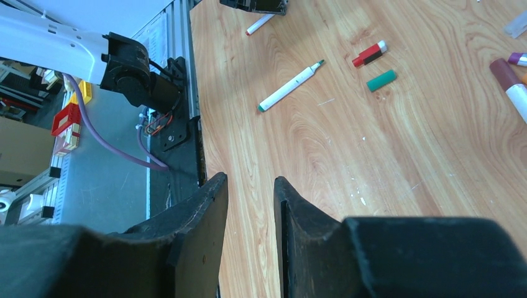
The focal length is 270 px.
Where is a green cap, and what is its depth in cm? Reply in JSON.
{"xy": [386, 77], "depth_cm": 29.9}
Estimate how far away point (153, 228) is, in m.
0.074
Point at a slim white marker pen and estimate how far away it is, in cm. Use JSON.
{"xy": [301, 77], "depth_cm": 36.6}
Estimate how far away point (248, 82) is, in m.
0.431
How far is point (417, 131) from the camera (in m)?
0.273
